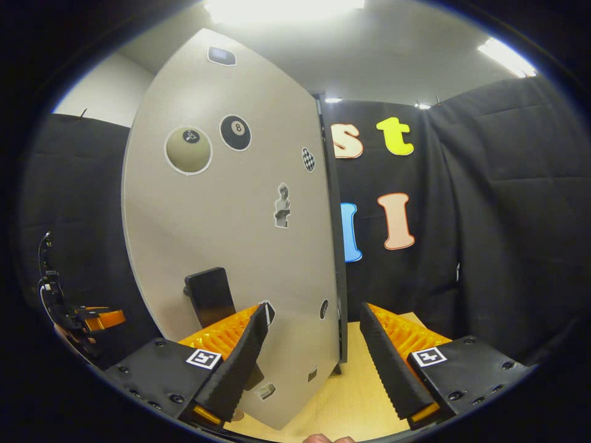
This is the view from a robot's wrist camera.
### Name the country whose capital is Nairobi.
Nairobi is the capital of Kenya.

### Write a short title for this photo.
Robot gripper facing a stickered panel

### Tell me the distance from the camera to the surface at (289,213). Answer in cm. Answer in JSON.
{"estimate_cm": 25.5}

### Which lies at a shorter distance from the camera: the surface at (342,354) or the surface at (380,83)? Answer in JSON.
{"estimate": "surface at (342,354)"}

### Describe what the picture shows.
A fisheye view past a black and orange gripper shows a light grey door-like panel covered in stickers, with colourful letters hanging on black curtains behind it.

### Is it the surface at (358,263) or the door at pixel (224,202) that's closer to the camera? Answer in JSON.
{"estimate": "door at pixel (224,202)"}

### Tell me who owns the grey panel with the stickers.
The photo can't show who owns the panel.

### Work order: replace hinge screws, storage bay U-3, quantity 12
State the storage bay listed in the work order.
The storage bay listed is U-3.

